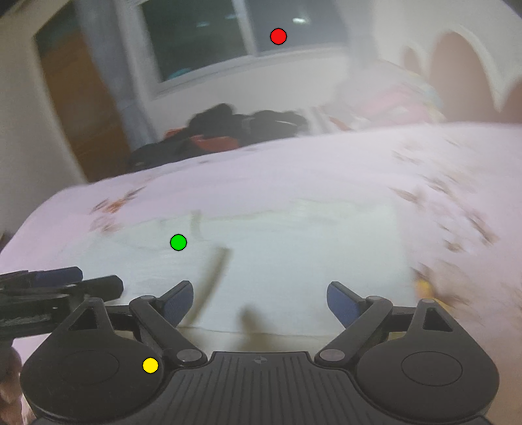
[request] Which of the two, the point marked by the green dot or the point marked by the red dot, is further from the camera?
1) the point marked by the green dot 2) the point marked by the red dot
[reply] 2) the point marked by the red dot
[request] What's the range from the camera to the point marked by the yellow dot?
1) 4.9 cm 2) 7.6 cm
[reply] 1) 4.9 cm
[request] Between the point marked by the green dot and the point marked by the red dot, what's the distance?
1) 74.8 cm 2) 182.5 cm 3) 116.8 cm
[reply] 2) 182.5 cm
